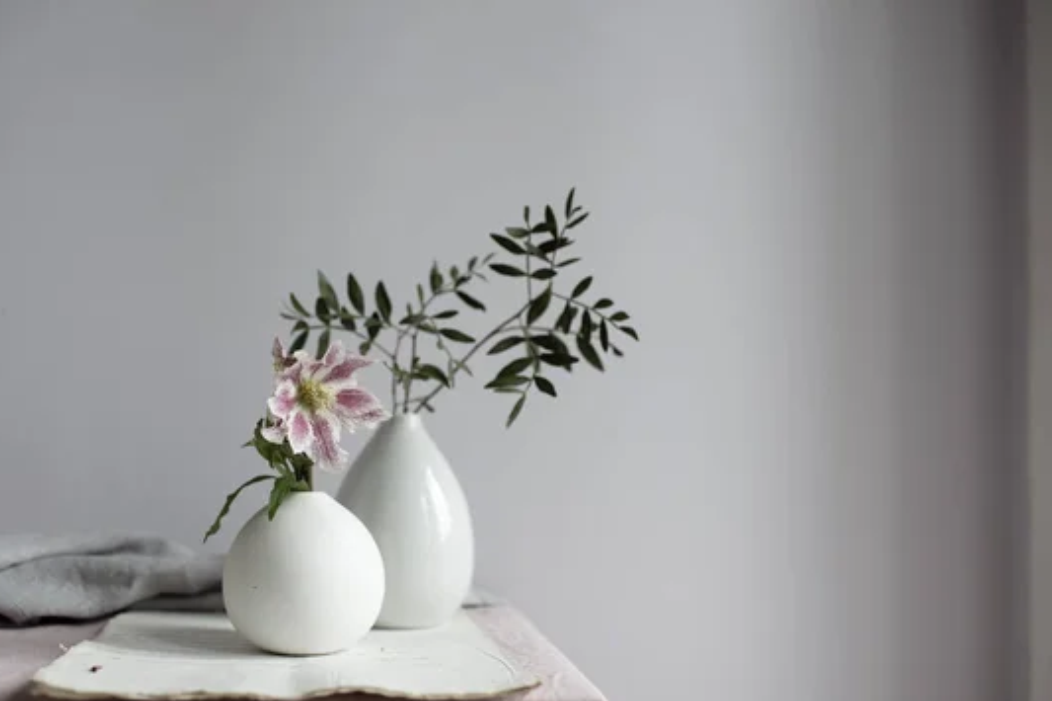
Operator: Give me the longest visible dimension of the white placemat. Measure in centimeters. Tell me briefly.
Robot: Probably 30.0 centimetres.
Operator: Can you tell whether the pink flower is broader than 10 centimetres? Return a boolean.
Robot: False
Operator: How much length does the round white vase at [413, 522] have, in centimeters? Answer in a sentence.
Robot: That's around 14.8 centimetres.
Operator: quick check: the white placemat or the round white vase at [413, 522] closer to cam? Answer in a sentence.
Robot: The white placemat sits closer.
Operator: depth of the pink flower
Measure in centimeters. Answer in a sentence.
Robot: It's 107.2 centimetres away.
